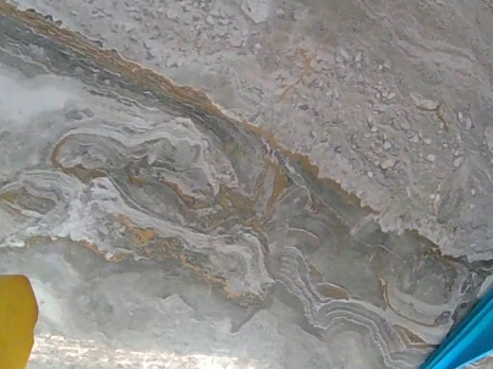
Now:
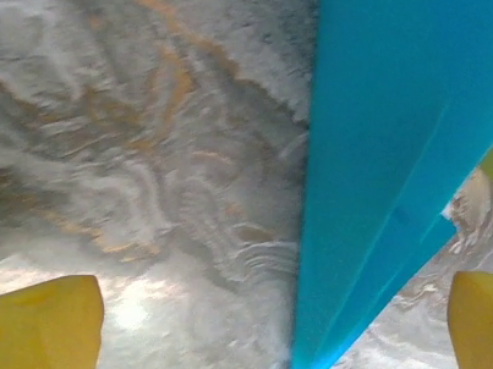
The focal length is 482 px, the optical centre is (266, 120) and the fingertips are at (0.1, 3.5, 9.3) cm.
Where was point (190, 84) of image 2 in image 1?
[286, 182]
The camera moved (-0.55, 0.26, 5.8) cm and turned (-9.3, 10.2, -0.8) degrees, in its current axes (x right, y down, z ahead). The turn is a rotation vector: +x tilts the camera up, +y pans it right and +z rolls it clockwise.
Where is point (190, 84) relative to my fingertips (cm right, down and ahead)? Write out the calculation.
In image 1: (286, 182)
Lens distortion: small
With the camera's turn undone = (286, 182) rotated by (9.3, -10.2, 0.8) degrees = (199, 103)
Disparity in y = 103 - 84 = 19 px
Pixels from centre = 103 - 120 = -17 px
Depth = (focal length · move down - pixels from centre · move ahead) / disparity = (482 · 0.26 - (-17) · 5.8) / 19 = (125.32 - (-98.6)) / 19 = 223.92 / 19 = 11.8 cm
Right of the camera = (x - centre x) · depth / focal length = (190 - 266) · 11.8 / 482 = -1.9 cm
Down from the camera = (y - centre y) · depth / focal length = (84 - 120) · 11.8 / 482 = -0.9 cm
From the fingertips = (right, down, depth) - fingertips = (-1.9, -0.9, 11.8) - (0.1, 3.5, 9.3) = (-2.0, -4.4, 2.5) cm
Is that point where the fingertips would close? no
